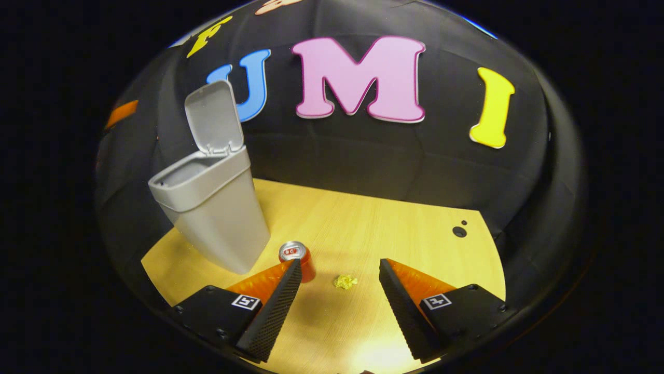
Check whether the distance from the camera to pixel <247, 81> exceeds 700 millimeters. No.
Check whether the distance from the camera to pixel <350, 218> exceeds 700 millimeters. No.
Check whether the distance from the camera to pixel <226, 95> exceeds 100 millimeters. Yes.
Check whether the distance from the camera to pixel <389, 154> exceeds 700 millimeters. No.
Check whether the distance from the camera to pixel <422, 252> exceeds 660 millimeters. No.
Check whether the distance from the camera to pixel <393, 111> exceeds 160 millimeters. Yes.
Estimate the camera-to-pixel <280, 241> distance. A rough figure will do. Around 451 millimeters.
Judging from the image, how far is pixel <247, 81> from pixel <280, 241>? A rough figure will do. Around 601 millimeters.
